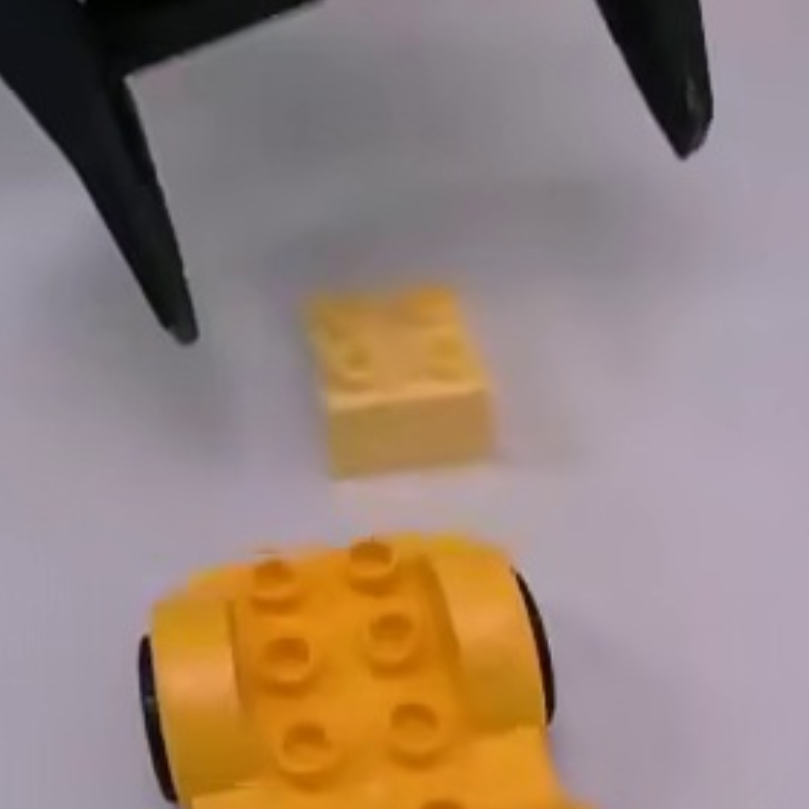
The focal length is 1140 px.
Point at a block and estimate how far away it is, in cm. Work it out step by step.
Position in the image: (401, 378)
Edge pixels: (392, 294), (412, 467)
Size in the image = sqrt((412 - 392)^2 + (467 - 294)^2) = 174 px
Actual size ≈ 3.6 cm
Depth = focal length * actual size / size in the image = 1140 * 3.6 / 174 = 23.6 cm
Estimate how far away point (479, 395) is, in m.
0.217
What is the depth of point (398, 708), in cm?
16.4
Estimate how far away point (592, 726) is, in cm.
18.7
